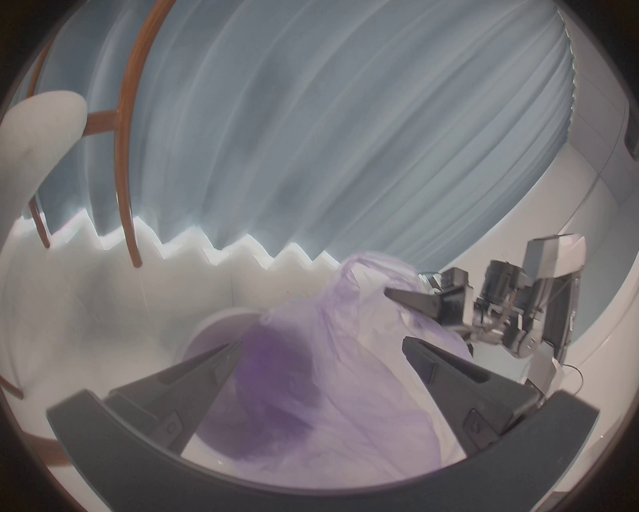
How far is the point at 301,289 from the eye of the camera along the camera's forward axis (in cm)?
71.0

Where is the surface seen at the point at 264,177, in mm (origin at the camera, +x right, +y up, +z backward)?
(-148, 214, -431)

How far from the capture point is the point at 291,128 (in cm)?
35.8

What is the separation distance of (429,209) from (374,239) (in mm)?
329

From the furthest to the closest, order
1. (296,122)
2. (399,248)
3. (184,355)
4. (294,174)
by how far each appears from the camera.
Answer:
(399,248) > (294,174) > (296,122) > (184,355)

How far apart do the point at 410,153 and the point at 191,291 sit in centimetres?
80.5

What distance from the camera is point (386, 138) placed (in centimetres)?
48.3

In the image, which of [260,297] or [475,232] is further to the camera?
[475,232]

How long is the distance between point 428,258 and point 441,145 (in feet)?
3.474

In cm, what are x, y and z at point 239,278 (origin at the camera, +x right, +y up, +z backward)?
(-27.1, -7.5, -54.9)

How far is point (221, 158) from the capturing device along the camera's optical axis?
37.9cm

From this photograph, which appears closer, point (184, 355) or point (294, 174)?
point (184, 355)

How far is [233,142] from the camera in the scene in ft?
1.164

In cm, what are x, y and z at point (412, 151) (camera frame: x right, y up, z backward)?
(31.1, 35.0, -47.8)

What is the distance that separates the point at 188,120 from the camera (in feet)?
0.761

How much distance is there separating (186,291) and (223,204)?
0.268 meters

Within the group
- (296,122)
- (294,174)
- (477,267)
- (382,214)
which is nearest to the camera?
(296,122)

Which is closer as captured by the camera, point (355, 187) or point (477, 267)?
point (355, 187)

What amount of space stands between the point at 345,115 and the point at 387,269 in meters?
0.415

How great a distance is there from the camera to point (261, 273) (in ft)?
2.075

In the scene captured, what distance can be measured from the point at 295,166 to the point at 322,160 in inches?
3.29

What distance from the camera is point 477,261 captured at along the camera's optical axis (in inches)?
58.01

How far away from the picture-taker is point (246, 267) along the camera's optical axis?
59.7 cm
